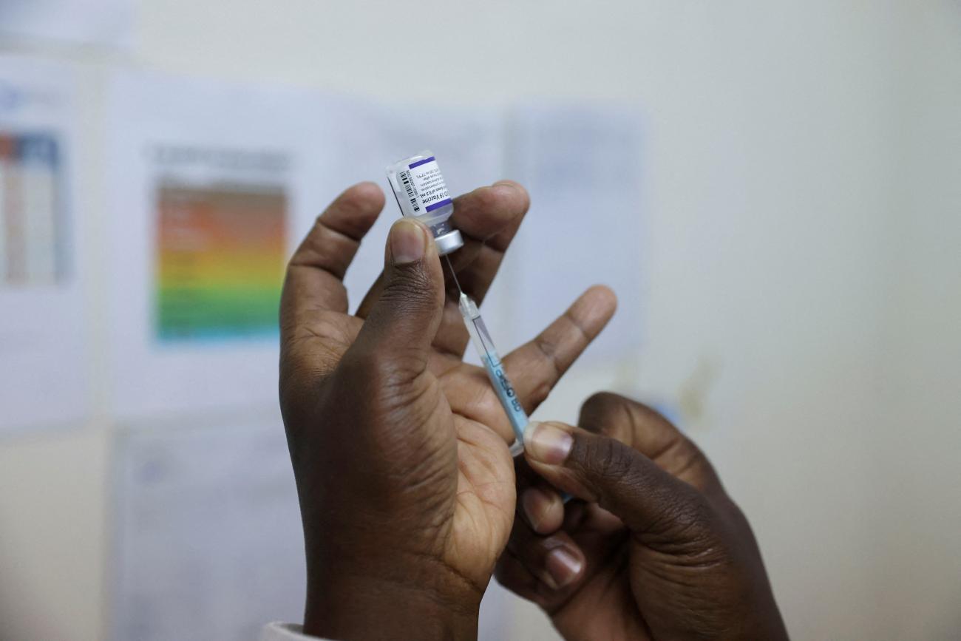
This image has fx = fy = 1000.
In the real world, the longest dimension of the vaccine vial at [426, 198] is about 0.038 m.
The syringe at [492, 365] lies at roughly 0.397 m from the camera.
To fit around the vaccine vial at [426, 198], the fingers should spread 0.019 m.
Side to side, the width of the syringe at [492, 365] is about 0.007 m.
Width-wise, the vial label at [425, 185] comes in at 0.018 m.
